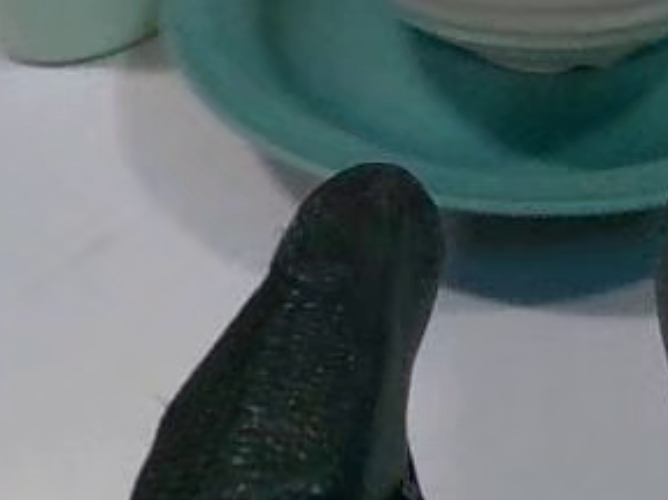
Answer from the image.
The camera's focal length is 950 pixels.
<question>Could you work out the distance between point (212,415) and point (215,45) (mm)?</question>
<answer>My estimate is 211 millimeters.</answer>
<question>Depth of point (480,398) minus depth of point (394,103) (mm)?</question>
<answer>Depth difference is -57 millimeters.</answer>
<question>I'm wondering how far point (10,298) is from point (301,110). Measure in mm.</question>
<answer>Around 87 millimeters.</answer>
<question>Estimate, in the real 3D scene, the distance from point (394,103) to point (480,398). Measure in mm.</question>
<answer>approx 93 millimeters</answer>
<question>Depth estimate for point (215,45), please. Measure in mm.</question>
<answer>Around 265 millimeters.</answer>
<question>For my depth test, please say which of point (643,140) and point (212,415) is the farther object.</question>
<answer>I'd go with point (643,140).</answer>
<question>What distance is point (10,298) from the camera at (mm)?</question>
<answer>Depth: 256 millimeters.</answer>
